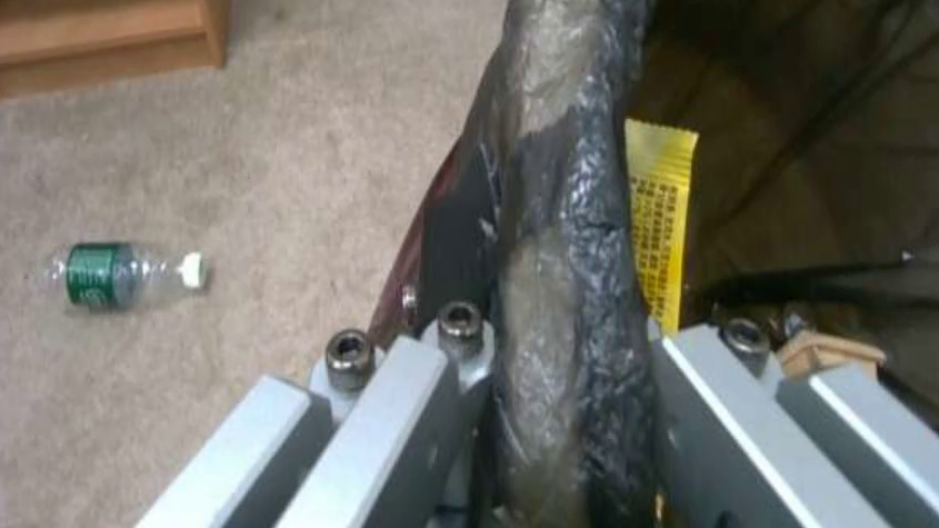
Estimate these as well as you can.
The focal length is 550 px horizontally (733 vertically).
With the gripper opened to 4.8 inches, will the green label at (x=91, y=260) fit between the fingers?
Yes

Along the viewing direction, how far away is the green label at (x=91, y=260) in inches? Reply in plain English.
It's about 24.3 inches away.

